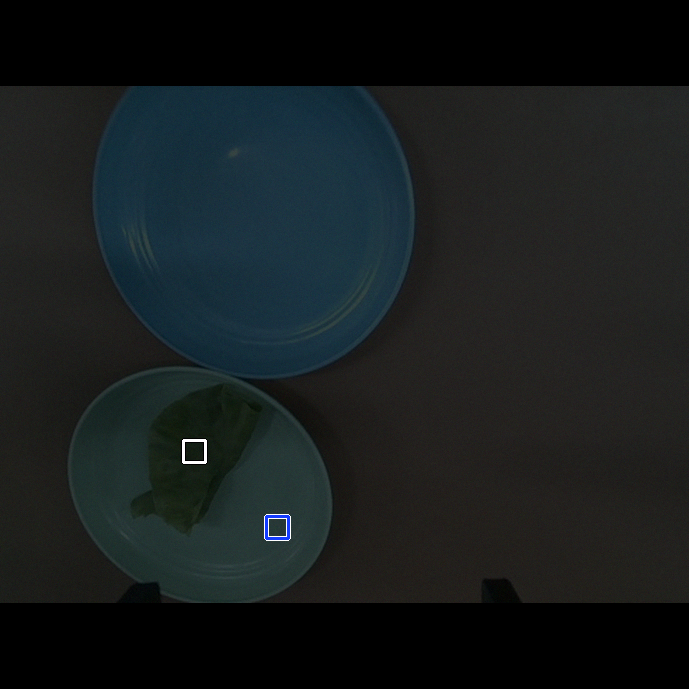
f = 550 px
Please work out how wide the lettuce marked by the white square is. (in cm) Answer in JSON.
{"answer_cm": 6.3}
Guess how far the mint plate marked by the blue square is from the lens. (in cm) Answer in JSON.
{"answer_cm": 41.3}
